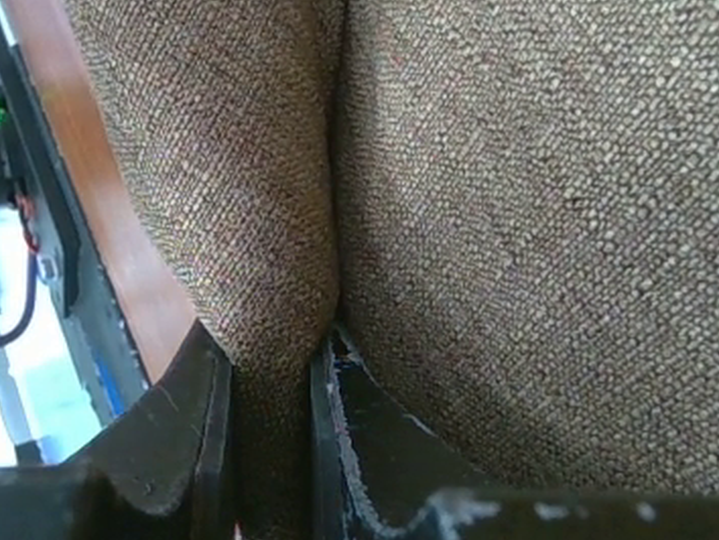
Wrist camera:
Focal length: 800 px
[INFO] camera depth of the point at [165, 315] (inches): 10.8
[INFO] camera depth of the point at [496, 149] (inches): 4.1
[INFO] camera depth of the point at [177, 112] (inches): 4.4
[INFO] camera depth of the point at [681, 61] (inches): 3.2
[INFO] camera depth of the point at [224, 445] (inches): 3.3
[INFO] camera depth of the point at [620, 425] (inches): 3.9
